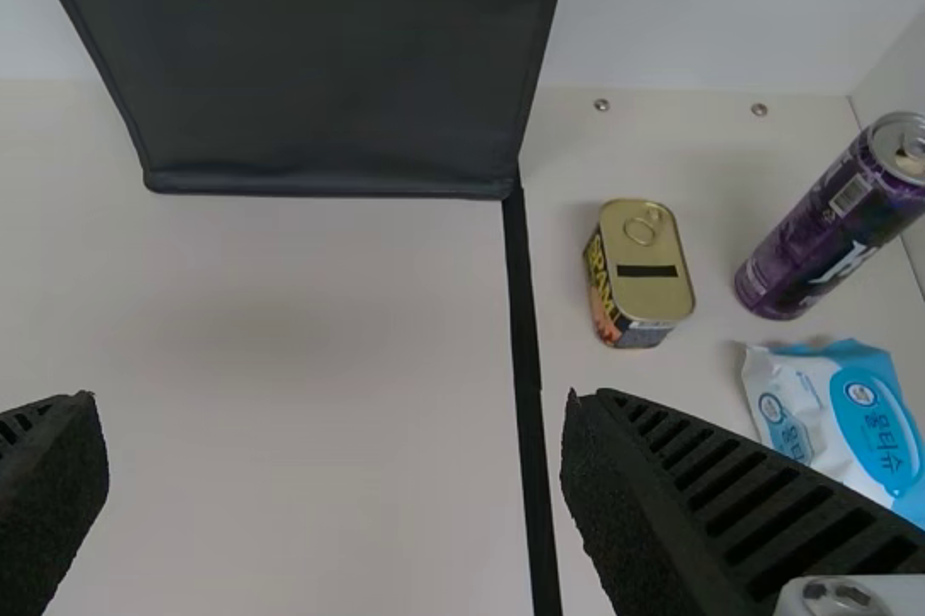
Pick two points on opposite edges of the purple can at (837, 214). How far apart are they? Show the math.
True size ~ 5.5 cm
Edge pixels: (810, 187), (875, 252)
Apparent size = sqrt((875 - 810)**2 + (252 - 187)**2) = 92 px
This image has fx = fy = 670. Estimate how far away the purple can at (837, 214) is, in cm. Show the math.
Depth = focal length * true size / apparent size = 670 * 5.5 / 92 = 40.1 cm
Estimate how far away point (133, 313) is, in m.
0.493
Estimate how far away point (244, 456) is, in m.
0.449
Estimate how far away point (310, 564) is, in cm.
42.0
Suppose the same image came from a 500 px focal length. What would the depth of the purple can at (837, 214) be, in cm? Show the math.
Depth = focal length * true size / apparent size = 500 * 5.5 / 92 = 29.9 cm
